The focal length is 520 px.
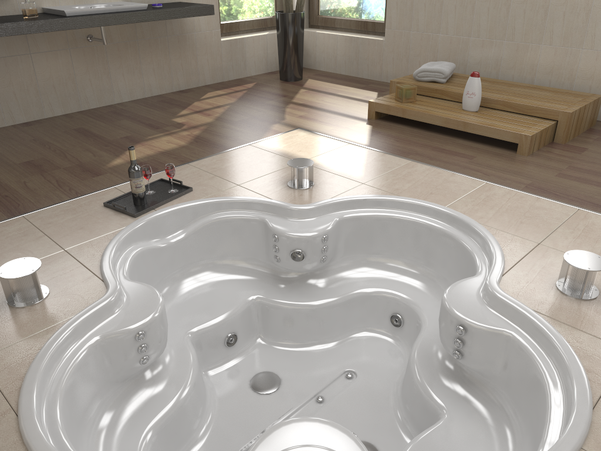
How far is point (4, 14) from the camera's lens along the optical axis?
3769 millimetres

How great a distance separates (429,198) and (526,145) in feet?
3.22

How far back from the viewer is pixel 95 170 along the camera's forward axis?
317 centimetres

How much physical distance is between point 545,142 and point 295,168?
1.79 m

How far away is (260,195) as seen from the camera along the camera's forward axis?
282 cm

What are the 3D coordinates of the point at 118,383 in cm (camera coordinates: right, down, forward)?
(-70, 60, 199)

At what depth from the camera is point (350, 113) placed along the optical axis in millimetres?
4233

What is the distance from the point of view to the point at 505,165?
3173 millimetres

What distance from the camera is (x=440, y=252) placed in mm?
2626

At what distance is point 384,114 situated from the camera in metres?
4.14

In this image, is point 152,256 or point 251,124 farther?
point 251,124

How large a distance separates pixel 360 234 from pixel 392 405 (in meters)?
0.88

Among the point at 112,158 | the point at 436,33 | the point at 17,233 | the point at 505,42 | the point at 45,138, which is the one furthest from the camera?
the point at 436,33

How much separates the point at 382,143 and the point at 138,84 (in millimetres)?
2413

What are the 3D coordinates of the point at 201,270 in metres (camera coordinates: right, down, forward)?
(-0.53, 0.24, 2.79)

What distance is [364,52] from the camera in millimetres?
5303

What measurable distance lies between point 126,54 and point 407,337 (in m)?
3.44

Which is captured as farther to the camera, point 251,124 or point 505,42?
point 505,42

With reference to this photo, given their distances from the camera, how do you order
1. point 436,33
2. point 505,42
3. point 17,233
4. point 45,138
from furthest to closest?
point 436,33 > point 505,42 > point 45,138 > point 17,233

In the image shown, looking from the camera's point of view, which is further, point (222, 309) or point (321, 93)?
point (321, 93)

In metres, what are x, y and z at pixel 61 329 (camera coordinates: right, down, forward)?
(-0.83, 0.36, 1.80)

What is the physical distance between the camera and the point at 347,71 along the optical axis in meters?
5.54

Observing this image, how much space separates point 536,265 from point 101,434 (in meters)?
1.82
